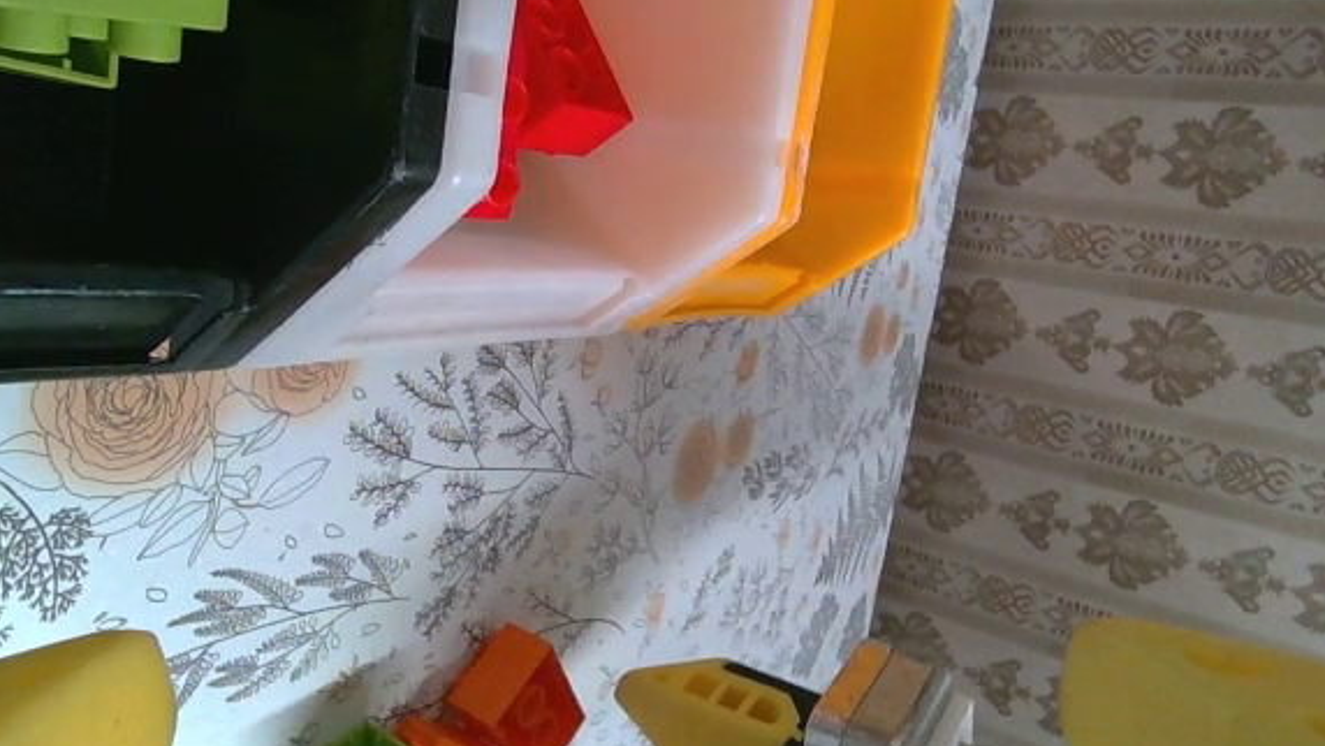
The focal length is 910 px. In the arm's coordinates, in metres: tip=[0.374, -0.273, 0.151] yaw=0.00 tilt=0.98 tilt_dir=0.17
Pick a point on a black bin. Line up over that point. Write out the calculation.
Black bin: pixel (313, 126)
Spot straight below the gripper: (21, 406)
Offset right in the picture ≈ 0.025 m
Offset up in the picture ≈ 0.050 m
Picture right, in the arm's axes = (cos(yaw), sin(yaw)) = (cos(0.00), sin(0.00)) = (1.000, 0.000)
Picture up, in the arm's axes = (-sin(yaw), cos(yaw)) = (0.000, 1.000)
Move = offset right × picture right + offset up × picture up = 0.025 × (1.000, 0.000) + 0.050 × (0.000, 1.000) = (0.025, 0.050) m
Goal = tip + move = (0.374, -0.273) + (0.025, 0.050) = (0.399, -0.223) m
Distance to move = √(0.025² + 0.050²) = 0.056 m
Lined up before the move (within 0.02 m)? 0.056 ≥ 0.02, so no
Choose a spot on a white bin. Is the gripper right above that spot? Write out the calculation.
White bin: pixel (661, 126)
Spot straight below the gripper: (21, 406)
Offset right in the picture ≈ 0.145 m
Offset up in the picture ≈ 0.040 m
Picture right, in the arm's axes = (cos(yaw), sin(yaw)) = (cos(0.00), sin(0.00)) = (1.000, 0.000)
Picture up, in the arm's axes = (-sin(yaw), cos(yaw)) = (0.000, 1.000)
Move = offset right × picture right + offset up × picture up = 0.145 × (1.000, 0.000) + 0.040 × (0.000, 1.000) = (0.145, 0.040) m
Goal = tip + move = (0.374, -0.273) + (0.145, 0.040) = (0.519, -0.233) m
Distance to move = √(0.145² + 0.040²) = 0.150 m
Lined up (within 0.02 m)? 0.150 ≥ 0.02, so no
